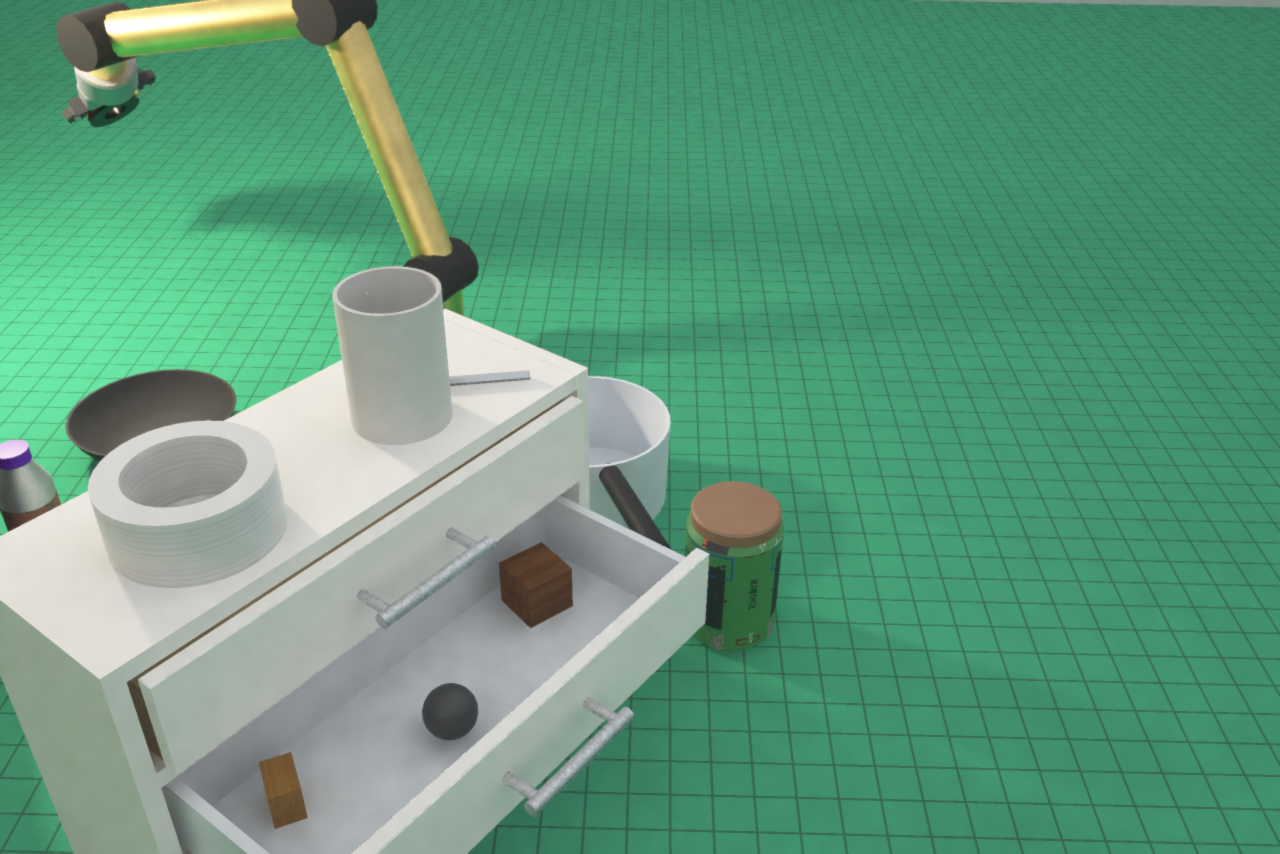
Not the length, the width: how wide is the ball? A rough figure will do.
38 mm
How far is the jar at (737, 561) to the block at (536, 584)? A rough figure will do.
185 mm
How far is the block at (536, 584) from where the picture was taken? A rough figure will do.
915 mm
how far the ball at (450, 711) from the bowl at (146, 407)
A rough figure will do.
733 mm
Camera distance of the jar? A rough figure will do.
999 mm
